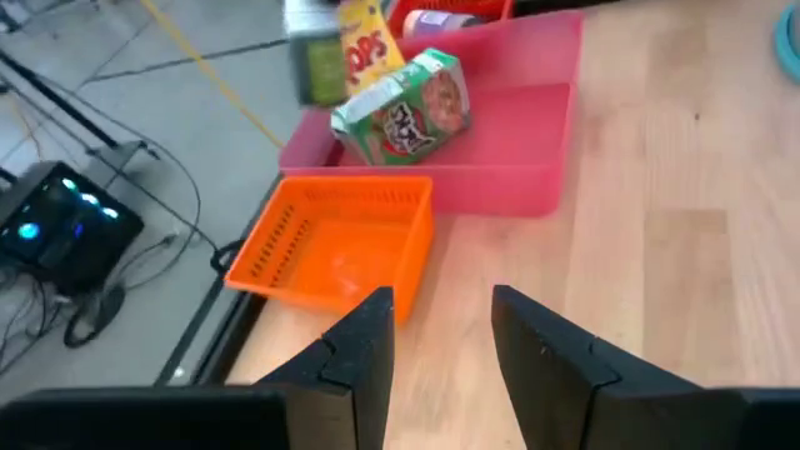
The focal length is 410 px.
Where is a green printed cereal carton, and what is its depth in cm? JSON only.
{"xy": [393, 124], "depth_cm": 36.3}
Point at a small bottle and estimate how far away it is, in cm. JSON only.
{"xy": [426, 20], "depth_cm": 47.0}
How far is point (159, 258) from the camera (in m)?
1.919
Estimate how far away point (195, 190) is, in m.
2.148
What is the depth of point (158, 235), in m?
2.038
